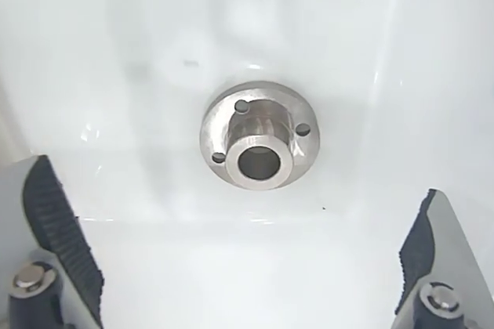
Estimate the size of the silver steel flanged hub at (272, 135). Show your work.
Real span ≈ 5.5 cm
Endpoints: (200, 135), (318, 135)
Span in pixels = 318 - 200 = 118 px
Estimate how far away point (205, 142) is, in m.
0.176
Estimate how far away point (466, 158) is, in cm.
18.5
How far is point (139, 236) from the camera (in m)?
0.227
